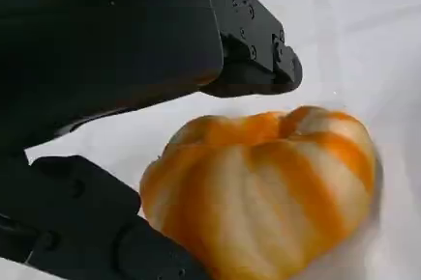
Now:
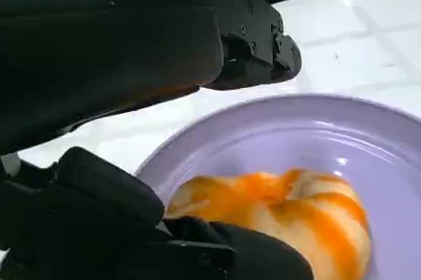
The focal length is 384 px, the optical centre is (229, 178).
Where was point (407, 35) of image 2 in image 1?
out of view
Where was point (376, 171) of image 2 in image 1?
out of view
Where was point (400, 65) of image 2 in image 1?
out of view
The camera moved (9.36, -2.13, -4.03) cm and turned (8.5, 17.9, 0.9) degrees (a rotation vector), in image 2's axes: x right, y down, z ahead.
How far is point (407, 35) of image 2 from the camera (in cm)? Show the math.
In image 1: out of view, so can't triangulate
Estimated depth ~ 35.4 cm
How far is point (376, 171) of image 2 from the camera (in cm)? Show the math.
In image 1: out of view, so can't triangulate
Estimated depth ~ 22.7 cm
